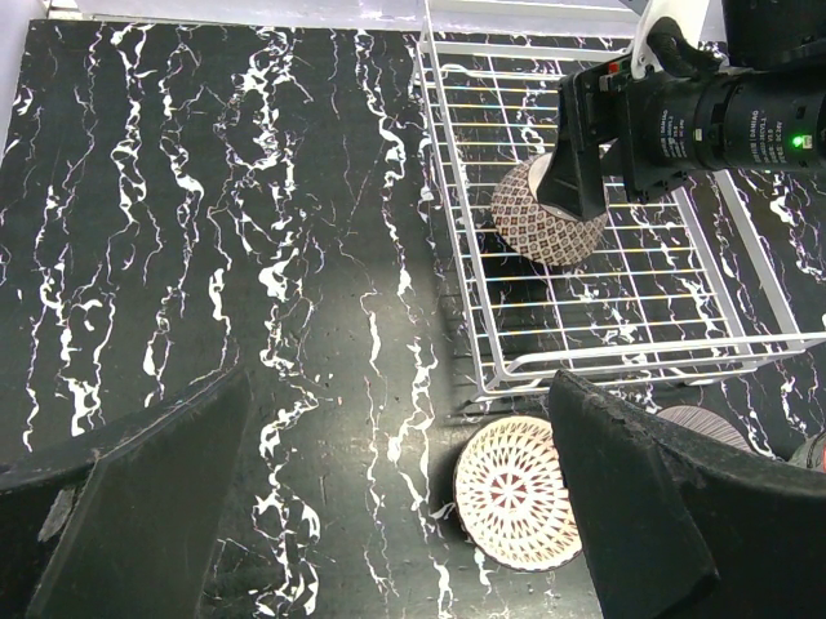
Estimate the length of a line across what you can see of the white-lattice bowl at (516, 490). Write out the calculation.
Real size ≈ 10.9 cm
Edges: (492, 422), (530, 570)
Apparent size = √((530 - 492)² + (570 - 422)²) = 153 px
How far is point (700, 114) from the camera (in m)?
0.293
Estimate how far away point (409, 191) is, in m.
0.545
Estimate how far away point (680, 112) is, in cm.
30.3
